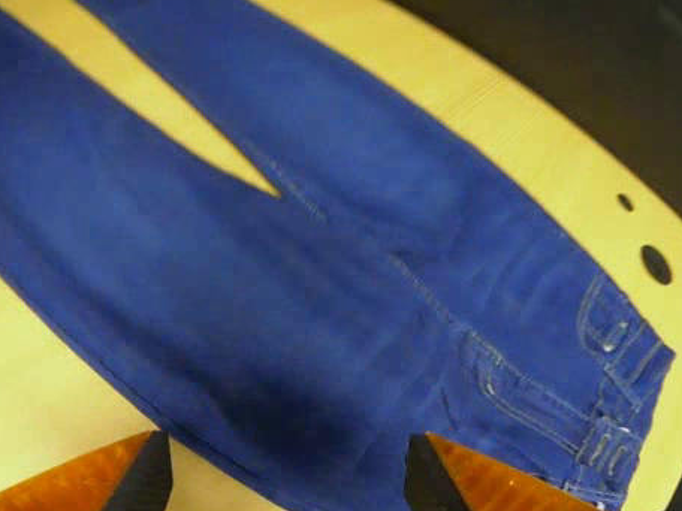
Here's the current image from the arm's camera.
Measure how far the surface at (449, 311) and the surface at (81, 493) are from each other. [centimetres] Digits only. 30
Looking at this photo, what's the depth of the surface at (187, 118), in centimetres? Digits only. 39
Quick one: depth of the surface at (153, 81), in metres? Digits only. 0.41
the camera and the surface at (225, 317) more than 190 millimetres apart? yes
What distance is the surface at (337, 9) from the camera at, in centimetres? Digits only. 61
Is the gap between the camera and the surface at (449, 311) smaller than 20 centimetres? no
